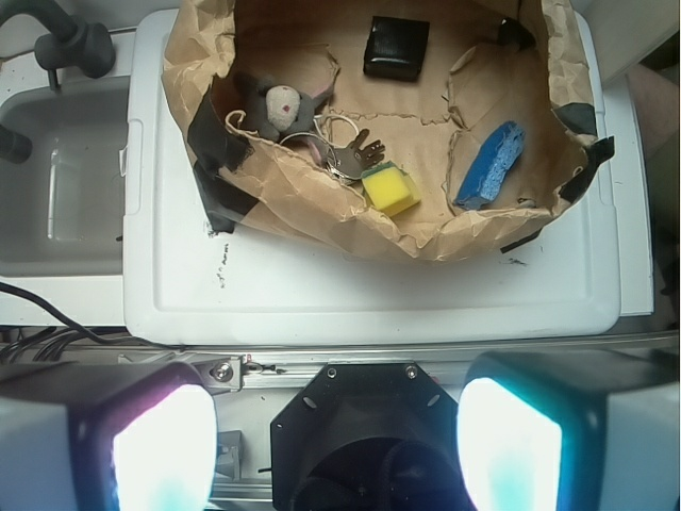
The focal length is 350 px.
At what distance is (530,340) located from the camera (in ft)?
0.939

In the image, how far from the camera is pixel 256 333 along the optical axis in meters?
0.289

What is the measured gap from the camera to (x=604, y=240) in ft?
0.942

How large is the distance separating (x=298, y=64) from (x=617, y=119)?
29.2 cm

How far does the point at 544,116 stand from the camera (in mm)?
271

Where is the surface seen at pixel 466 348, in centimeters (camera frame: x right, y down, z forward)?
(11.8, 7.3, 28.6)

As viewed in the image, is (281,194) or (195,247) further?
(195,247)

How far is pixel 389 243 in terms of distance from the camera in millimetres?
165

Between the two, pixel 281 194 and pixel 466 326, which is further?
pixel 466 326

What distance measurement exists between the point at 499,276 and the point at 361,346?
0.422 feet

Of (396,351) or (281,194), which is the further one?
(396,351)

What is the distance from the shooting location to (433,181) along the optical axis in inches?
11.52

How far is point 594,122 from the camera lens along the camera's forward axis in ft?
0.580

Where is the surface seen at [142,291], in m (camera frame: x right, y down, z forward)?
(-0.154, 0.026, 0.293)

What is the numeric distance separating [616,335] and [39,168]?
22.55 inches

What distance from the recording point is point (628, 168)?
0.957 feet

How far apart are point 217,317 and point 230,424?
0.089 meters

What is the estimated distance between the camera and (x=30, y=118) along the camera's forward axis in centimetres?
32.9

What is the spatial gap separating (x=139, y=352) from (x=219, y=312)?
0.264ft

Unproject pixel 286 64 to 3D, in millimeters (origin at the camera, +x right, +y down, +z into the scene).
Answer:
(-32, -169, 296)

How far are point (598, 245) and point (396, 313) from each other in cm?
18.6
